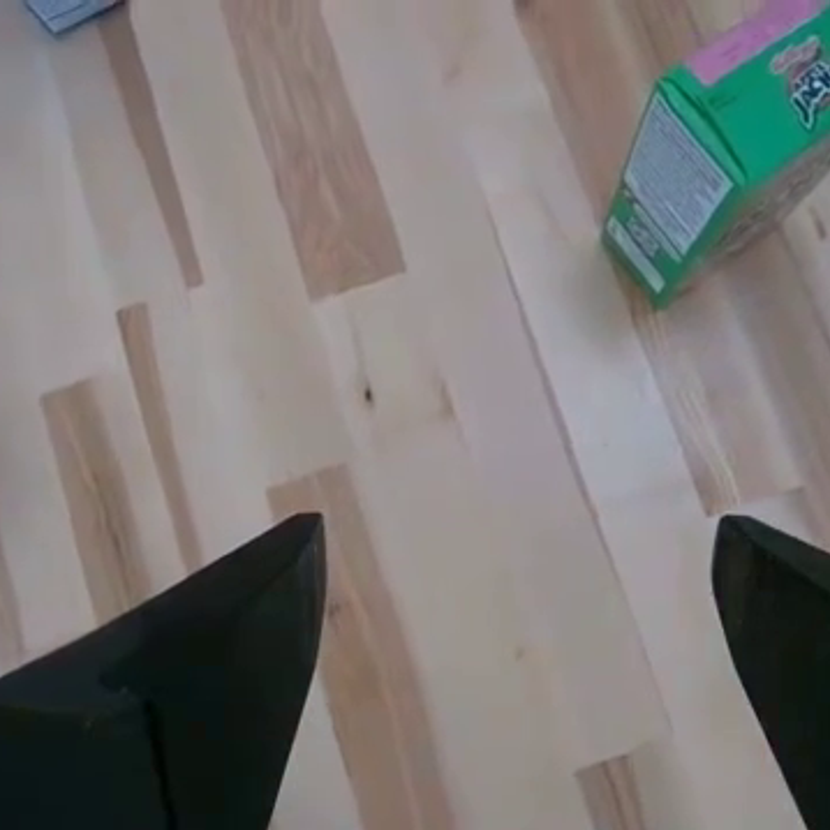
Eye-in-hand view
<question>how far till the fingertips are even with the green cereal box at x=761, y=107
[millimeters] A rough figure will do. Answer in JSON.</question>
<answer>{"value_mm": 137}</answer>
<question>Move the end effector until it points at the green cereal box at x=761, y=107 — how far in each direction, sideways and vertical in millimeters? A rough figure will do. Answer in JSON. Positive means right and up.</question>
<answer>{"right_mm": 77, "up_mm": 65}</answer>
